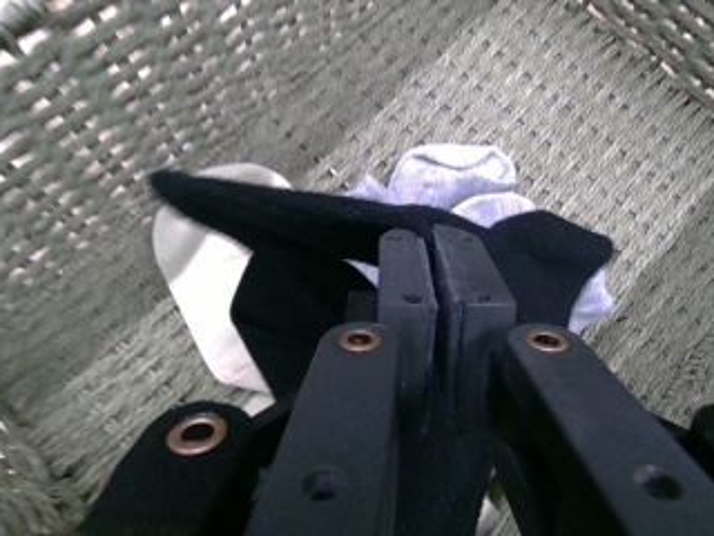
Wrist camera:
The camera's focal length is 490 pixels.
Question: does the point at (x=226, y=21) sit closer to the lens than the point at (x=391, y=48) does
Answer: yep

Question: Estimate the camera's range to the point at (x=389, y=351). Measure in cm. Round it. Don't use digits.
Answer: seven centimetres

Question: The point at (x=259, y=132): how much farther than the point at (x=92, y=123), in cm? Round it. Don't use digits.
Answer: seven centimetres

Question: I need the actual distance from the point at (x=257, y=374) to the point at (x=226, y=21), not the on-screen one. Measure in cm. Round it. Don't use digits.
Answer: fifteen centimetres

